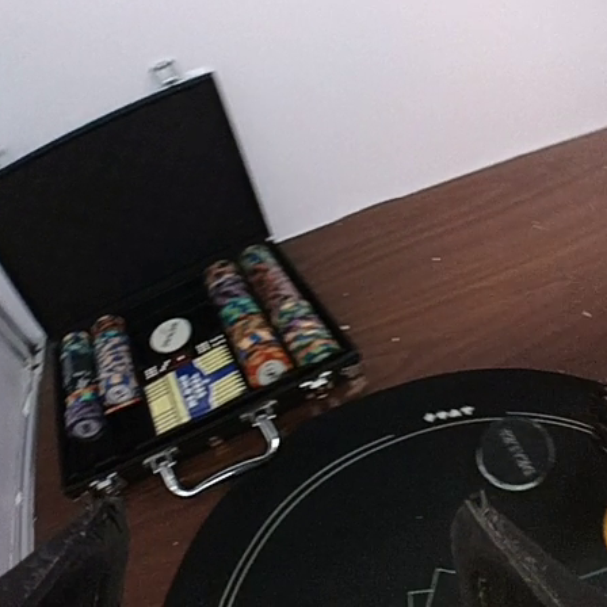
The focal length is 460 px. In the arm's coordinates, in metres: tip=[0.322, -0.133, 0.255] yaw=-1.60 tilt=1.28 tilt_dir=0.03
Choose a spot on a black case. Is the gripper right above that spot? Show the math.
Black case: pixel (107, 221)
Where the gripper would land: below the picture
Offset right in the picture ≈ -0.225 m
Offset up in the picture ≈ 0.361 m
Picture right, in the arm's axes = (cos(yaw), sin(yaw)) = (cos(-1.60), sin(-1.60)) = (-0.029, -1.000)
Picture up, in the arm's axes = (-sin(yaw), cos(yaw)) = (1.000, -0.029)
Move = offset right × picture right + offset up × picture up = -0.225 × (-0.029, -1.000) + 0.361 × (1.000, -0.029) = (0.368, 0.215) m
Goal = tip + move = (0.322, -0.133) + (0.368, 0.215) = (0.690, 0.082) m
Distance to move = √(0.368² + 0.215²) = 0.426 m
Lined up (within 0.02 m)? 0.426 ≥ 0.02, so no
